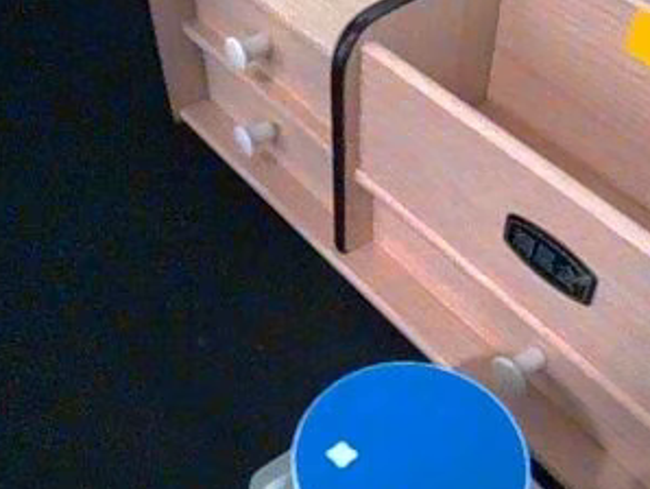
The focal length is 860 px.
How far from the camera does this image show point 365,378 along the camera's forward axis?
20.8cm

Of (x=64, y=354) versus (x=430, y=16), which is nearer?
(x=430, y=16)

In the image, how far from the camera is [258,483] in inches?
8.49

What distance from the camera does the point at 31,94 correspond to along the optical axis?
38.3cm

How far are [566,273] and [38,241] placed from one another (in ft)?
0.651

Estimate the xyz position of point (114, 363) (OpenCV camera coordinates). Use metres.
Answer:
(-0.069, 0.039, 0.281)

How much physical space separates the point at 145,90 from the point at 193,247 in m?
0.102

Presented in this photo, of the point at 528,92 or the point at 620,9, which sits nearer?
the point at 620,9

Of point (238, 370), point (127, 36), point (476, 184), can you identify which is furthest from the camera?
point (127, 36)

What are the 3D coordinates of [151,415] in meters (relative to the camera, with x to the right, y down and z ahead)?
(-0.054, 0.054, 0.266)

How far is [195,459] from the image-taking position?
25.6 cm

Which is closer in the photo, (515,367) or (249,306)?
(515,367)

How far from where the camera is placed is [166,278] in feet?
1.005

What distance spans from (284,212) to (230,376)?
0.237 feet

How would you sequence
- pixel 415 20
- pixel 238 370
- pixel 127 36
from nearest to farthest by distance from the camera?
1. pixel 415 20
2. pixel 238 370
3. pixel 127 36

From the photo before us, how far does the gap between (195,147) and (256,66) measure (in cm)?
6.1

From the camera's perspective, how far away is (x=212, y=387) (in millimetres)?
273

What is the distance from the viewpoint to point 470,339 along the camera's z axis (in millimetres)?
274

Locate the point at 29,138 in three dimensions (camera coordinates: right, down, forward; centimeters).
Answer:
(-12.4, -4.4, 36.2)

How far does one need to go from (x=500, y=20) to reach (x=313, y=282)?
0.108m

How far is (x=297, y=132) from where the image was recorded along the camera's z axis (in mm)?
307

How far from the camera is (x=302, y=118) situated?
29.3 centimetres

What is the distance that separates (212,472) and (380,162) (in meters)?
0.106
